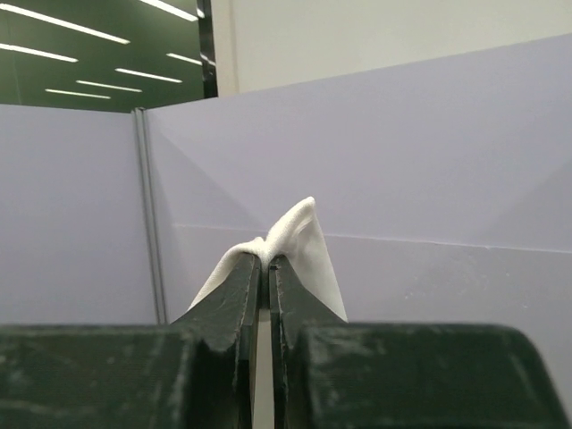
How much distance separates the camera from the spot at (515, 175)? Its depth is about 67.1 cm.
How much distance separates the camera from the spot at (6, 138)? Its depth is about 84.5 cm.
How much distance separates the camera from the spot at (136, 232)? Its depth is about 114.7 cm.
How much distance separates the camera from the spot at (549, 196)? Its depth is about 65.3 cm.
